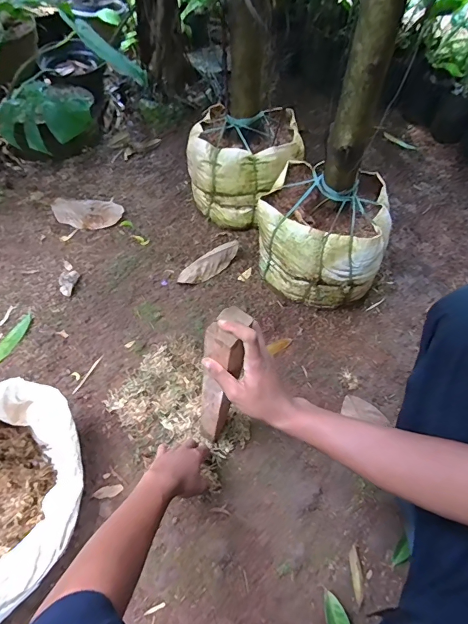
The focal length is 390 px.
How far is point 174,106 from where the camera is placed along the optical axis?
145.8 cm

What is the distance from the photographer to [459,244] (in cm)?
113.9

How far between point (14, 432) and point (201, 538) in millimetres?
395

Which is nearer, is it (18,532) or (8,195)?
(18,532)

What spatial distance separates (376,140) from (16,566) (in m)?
1.62

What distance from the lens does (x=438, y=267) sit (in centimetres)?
107.4

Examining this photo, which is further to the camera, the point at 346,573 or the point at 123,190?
the point at 123,190

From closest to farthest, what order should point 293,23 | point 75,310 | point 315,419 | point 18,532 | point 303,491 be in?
point 315,419 → point 18,532 → point 303,491 → point 75,310 → point 293,23

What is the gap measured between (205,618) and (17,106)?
125.5 centimetres

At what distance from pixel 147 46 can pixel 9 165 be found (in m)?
0.65

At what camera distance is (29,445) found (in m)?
0.73

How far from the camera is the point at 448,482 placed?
401 millimetres

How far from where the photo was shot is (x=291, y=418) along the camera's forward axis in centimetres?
49.0

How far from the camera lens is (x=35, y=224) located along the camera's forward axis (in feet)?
3.69

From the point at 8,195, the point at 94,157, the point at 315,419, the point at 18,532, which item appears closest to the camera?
the point at 315,419

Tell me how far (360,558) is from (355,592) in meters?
0.05

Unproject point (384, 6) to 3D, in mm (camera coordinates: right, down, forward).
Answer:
(214, -435, 552)

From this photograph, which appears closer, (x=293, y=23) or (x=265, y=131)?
(x=265, y=131)

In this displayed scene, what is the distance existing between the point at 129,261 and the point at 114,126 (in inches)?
28.99

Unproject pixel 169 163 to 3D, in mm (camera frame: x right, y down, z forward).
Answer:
(-223, -512, 1336)

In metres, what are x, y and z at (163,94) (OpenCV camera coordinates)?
(-0.260, -0.806, 1.441)

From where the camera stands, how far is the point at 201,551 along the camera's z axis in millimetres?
649

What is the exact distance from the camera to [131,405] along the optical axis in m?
0.80
